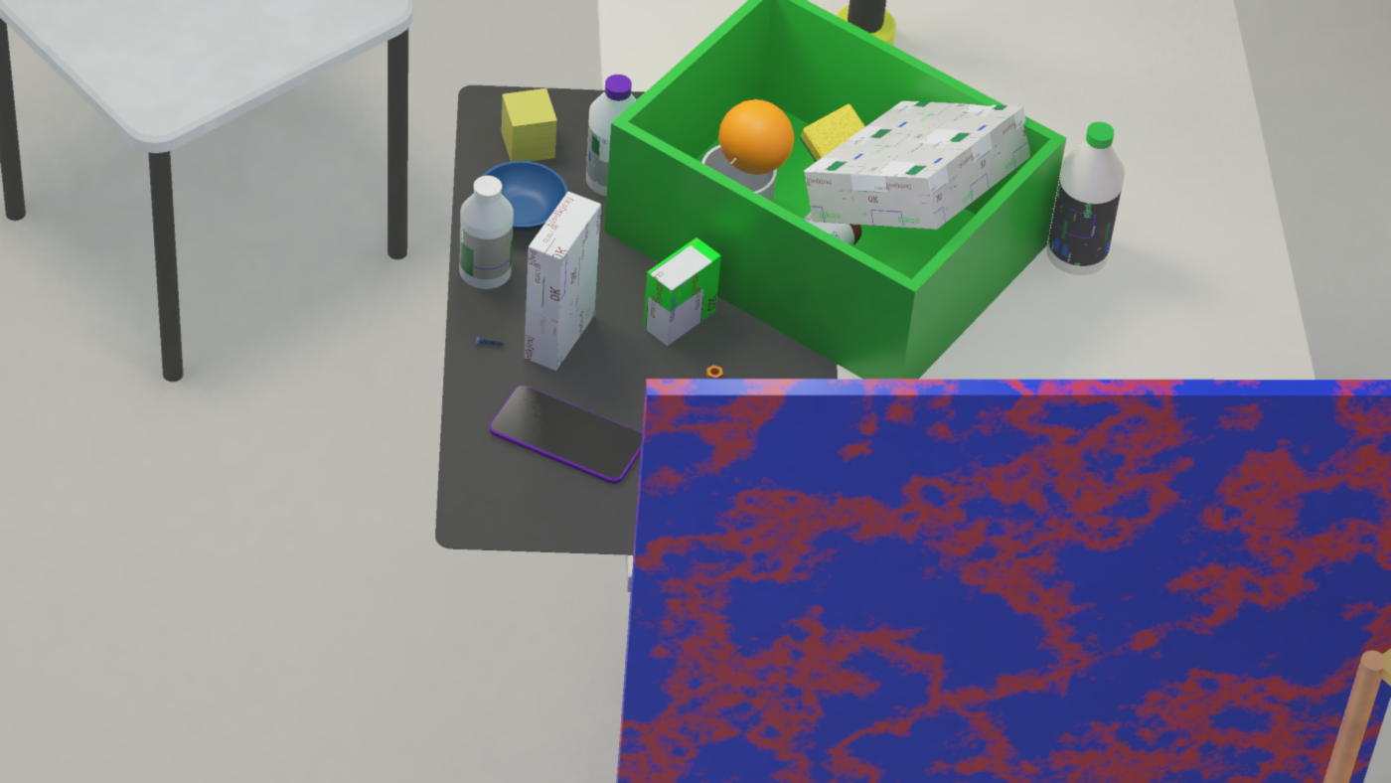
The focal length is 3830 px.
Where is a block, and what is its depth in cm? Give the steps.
Pixel: (529, 125)
Opposite edges: (524, 92), (533, 160)
Span in the image = √((533 - 524)² + (160 - 92)²) = 69 px
True span ≈ 7.8 cm
Depth = focal length × true span / span in the image = 3830 × 7.8 / 69 = 433.0 cm
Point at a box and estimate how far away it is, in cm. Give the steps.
Pixel: (561, 280)
Opposite edges: (556, 370), (566, 194)
Span in the image = √((566 - 556)² + (370 - 194)²) = 176 px
True span ≈ 19.8 cm
Depth = focal length × true span / span in the image = 3830 × 19.8 / 176 = 430.9 cm
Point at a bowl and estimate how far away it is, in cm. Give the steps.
Pixel: (530, 192)
Opposite edges: (508, 202), (557, 174)
Span in the image = √((557 - 508)² + (202 - 174)²) = 56 px
True span ≈ 6.4 cm
Depth = focal length × true span / span in the image = 3830 × 6.4 / 56 = 437.7 cm
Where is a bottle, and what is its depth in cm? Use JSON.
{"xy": [486, 235], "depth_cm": 416.8}
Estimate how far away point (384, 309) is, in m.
5.282
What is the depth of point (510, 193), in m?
4.326
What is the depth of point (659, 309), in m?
4.162
